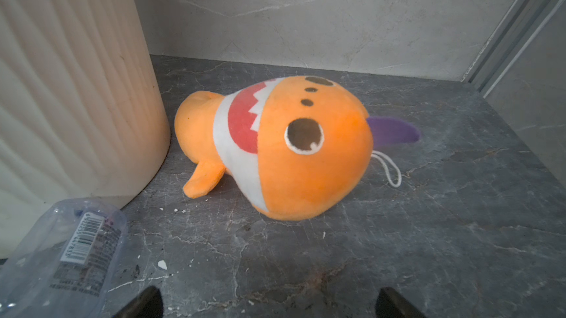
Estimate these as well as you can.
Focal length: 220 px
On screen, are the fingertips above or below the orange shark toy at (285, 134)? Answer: In the photo, the fingertips are below the orange shark toy at (285, 134).
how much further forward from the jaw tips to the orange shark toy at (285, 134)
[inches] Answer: 2.8 in ahead.
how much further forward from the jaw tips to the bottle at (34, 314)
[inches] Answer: 0.3 in ahead.
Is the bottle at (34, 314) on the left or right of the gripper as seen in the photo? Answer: Pretty sure it's left.
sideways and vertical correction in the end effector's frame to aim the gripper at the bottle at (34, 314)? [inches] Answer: The in-plane displacement from the gripper axis to the bottle at (34, 314) amounts to 4.7 in left and 0.9 in down.
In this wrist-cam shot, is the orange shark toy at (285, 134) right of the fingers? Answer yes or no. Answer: Yes.
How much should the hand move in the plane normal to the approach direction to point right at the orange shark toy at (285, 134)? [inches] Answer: The gripper should go 0.4 in right and 1.7 in up.
